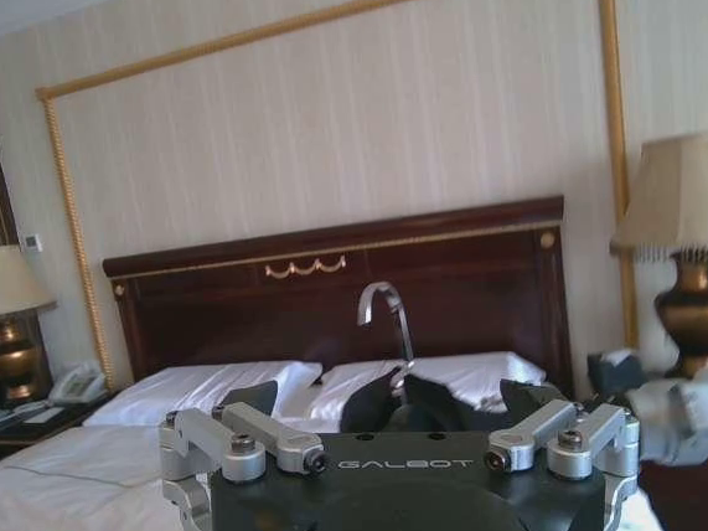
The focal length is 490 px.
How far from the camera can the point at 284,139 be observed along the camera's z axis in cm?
197.7

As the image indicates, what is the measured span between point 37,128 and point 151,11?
32.20 inches

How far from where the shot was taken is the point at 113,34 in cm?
214.0

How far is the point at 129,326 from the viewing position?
2.27 meters

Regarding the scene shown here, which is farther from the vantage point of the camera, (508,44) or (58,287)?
(58,287)

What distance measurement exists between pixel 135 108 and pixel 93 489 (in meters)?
1.59

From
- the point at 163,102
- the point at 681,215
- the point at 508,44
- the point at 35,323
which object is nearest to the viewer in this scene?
the point at 681,215

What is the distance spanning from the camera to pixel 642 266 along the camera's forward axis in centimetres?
162.5

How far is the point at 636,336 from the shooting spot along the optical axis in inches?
65.23

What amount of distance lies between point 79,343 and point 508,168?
2.19 meters

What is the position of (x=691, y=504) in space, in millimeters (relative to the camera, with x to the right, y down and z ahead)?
(847, 600, 1181)

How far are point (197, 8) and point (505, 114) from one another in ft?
4.29

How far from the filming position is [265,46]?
1.94 metres

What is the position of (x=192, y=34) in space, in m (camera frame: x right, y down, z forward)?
(-0.661, -0.950, 2.030)

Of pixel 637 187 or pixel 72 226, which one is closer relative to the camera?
pixel 637 187

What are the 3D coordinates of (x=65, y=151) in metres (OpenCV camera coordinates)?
(-1.354, -0.532, 2.315)

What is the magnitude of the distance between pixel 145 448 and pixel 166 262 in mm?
918

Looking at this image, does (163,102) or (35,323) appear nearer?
(163,102)

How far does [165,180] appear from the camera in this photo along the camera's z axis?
7.113 feet

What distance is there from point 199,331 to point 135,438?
0.69m

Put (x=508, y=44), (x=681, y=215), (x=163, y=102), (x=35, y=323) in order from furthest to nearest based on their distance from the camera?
(x=35, y=323) → (x=163, y=102) → (x=508, y=44) → (x=681, y=215)

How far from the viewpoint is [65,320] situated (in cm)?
247.2

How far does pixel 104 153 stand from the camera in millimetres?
2245
